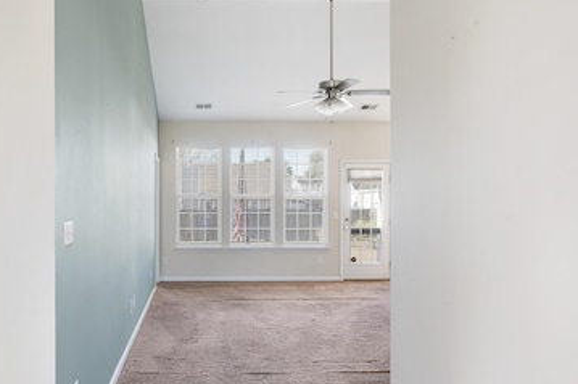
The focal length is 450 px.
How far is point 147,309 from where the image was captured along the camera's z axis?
5.05 m

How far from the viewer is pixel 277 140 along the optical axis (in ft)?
25.3

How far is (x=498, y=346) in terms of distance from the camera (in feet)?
4.82

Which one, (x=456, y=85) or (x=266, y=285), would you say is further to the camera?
(x=266, y=285)

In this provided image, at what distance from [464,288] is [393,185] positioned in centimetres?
64

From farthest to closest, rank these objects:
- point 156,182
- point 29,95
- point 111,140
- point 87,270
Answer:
point 156,182 → point 111,140 → point 87,270 → point 29,95

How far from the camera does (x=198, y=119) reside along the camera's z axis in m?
7.35

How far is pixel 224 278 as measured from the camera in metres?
7.40

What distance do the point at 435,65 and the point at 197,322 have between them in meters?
3.72

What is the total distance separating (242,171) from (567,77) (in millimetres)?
6487

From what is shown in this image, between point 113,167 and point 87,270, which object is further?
point 113,167

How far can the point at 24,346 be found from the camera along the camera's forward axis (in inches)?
63.2

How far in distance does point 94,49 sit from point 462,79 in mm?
1846

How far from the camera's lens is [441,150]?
1.80 m

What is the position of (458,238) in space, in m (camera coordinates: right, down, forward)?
(0.57, 0.17, 1.69)

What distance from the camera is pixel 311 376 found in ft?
10.7

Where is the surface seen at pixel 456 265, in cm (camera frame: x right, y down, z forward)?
(57, 26, 169)

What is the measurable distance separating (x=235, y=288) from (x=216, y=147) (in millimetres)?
2394

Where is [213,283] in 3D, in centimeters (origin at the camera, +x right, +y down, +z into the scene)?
(-127, 150, 712)

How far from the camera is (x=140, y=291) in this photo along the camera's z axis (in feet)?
14.8

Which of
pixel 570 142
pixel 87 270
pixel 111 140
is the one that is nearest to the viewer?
pixel 570 142

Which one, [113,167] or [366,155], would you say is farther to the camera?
[366,155]

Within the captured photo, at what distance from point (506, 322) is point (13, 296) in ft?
5.69
